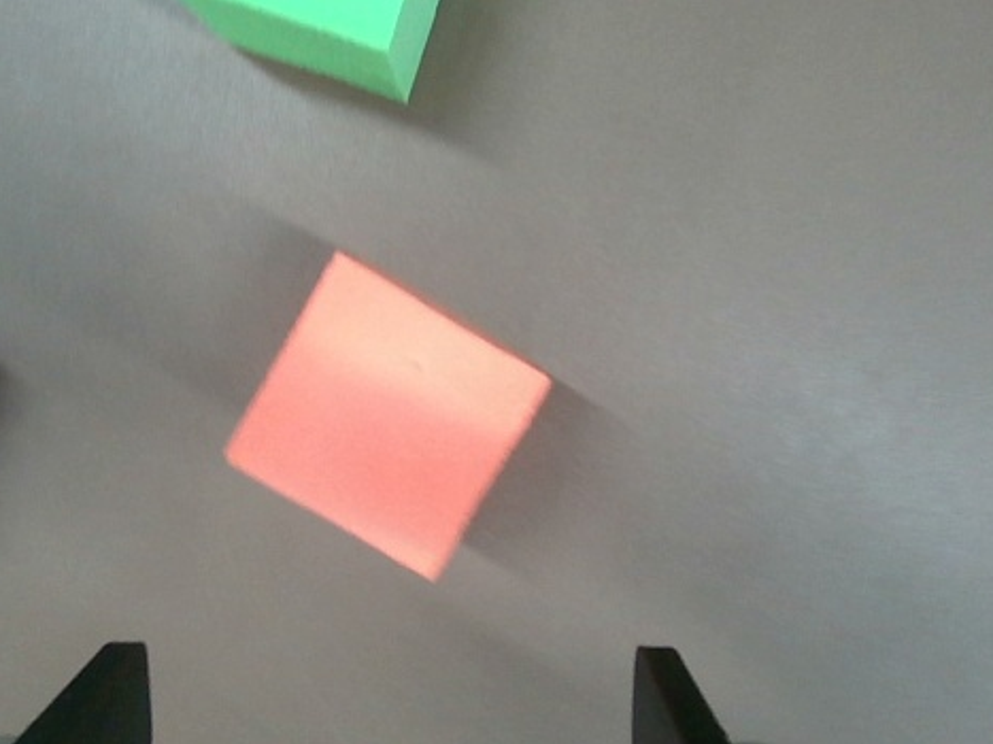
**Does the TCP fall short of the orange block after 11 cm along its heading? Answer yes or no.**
no

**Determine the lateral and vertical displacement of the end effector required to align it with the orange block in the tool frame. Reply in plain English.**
Move the gripper 0.4 cm to the left and 4.9 cm up.

